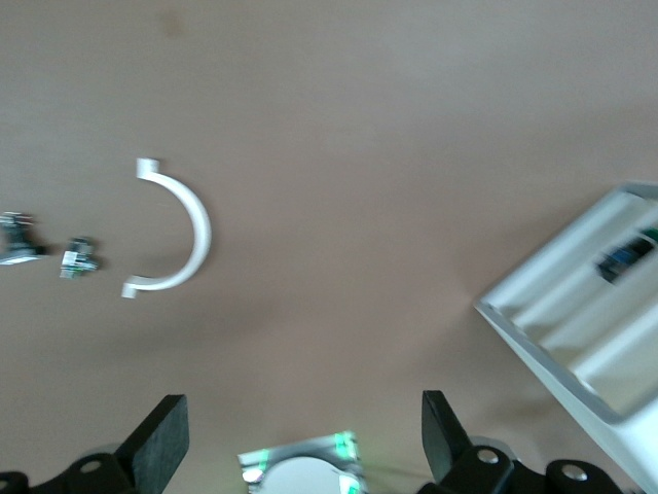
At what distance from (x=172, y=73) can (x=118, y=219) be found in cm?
20.7

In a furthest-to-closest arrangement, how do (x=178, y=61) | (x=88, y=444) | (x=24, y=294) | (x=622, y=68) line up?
(x=88, y=444)
(x=24, y=294)
(x=622, y=68)
(x=178, y=61)

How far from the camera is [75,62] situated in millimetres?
486

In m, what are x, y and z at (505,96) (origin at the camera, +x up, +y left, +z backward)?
(0.208, -0.232, -0.531)

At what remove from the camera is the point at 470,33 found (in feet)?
1.662

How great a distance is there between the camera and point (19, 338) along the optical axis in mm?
581

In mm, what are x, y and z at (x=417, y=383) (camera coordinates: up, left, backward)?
(-215, -140, -648)

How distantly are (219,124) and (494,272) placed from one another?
17.58 inches

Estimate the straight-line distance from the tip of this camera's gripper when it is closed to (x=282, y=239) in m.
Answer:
0.414

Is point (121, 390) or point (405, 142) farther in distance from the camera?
point (121, 390)

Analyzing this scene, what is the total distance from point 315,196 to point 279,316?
0.189 meters

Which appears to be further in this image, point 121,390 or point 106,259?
point 121,390

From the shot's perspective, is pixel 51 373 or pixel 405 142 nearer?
pixel 405 142

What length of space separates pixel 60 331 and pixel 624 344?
2.354 ft

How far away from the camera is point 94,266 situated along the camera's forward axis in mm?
554

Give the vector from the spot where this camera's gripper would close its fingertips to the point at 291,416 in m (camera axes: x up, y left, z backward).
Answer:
(-0.207, 0.056, -0.486)

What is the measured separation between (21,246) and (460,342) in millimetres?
648

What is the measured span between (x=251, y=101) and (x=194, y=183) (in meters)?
0.133

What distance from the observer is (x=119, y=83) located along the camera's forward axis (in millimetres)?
496

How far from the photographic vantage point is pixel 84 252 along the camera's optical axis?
0.543 metres

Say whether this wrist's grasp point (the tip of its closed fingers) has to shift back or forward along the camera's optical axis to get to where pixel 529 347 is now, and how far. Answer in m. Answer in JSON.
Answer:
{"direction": "forward", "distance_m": 0.308}

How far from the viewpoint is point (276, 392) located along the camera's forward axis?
0.636 meters

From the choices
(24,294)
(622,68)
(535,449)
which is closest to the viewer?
(622,68)

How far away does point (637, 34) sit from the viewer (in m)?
0.519

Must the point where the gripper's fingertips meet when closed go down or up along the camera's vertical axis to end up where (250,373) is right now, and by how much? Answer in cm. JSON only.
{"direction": "down", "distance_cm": 12.8}

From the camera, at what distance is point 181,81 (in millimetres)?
500

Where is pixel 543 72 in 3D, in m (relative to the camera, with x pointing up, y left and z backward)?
(0.238, -0.281, -0.525)
